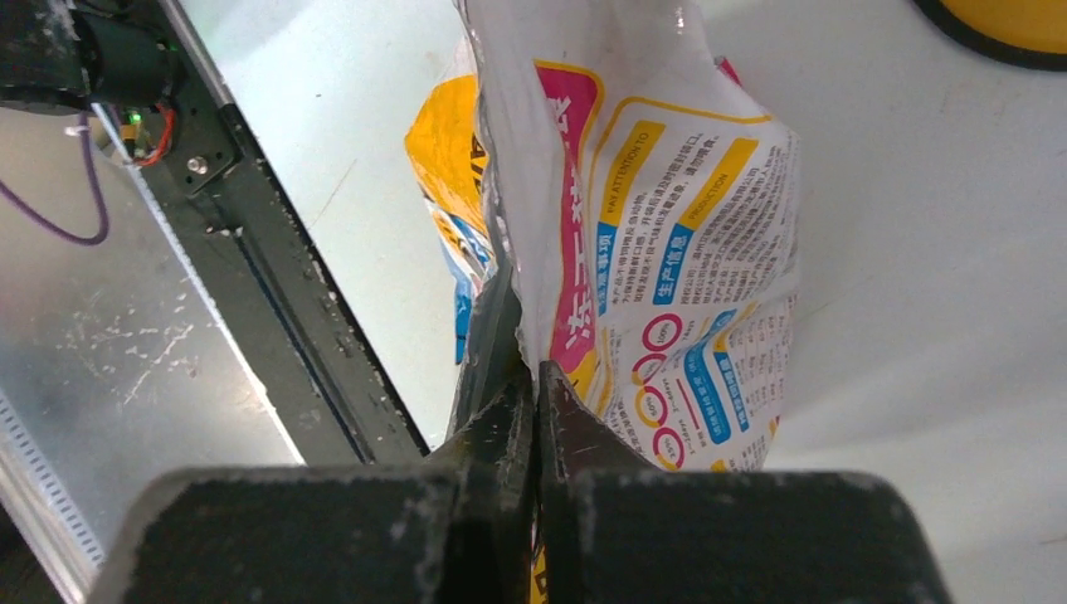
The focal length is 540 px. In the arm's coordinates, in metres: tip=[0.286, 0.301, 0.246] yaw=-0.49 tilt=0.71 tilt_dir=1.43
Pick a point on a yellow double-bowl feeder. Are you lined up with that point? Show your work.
Yellow double-bowl feeder: pixel (1013, 30)
Going straight down, the gripper lands at: (637, 254)
Offset right in the picture ≈ 0.192 m
Offset up in the picture ≈ 0.124 m
Picture right, in the arm's axes = (cos(yaw), sin(yaw)) = (cos(-0.49), sin(-0.49)) = (0.882, -0.471)
Picture up, in the arm's axes = (-sin(yaw), cos(yaw)) = (0.471, 0.882)
Move = offset right * picture right + offset up * picture up = 0.192 * (0.882, -0.471) + 0.124 * (0.471, 0.882) = (0.228, 0.019) m
New position = tip + move = (0.286, 0.301) + (0.228, 0.019) = (0.514, 0.320) m
Length of the move = sqrt(0.228^2 + 0.019^2) = 0.229 m
Lined up (within 0.02 m)? 0.229 >= 0.02, so no
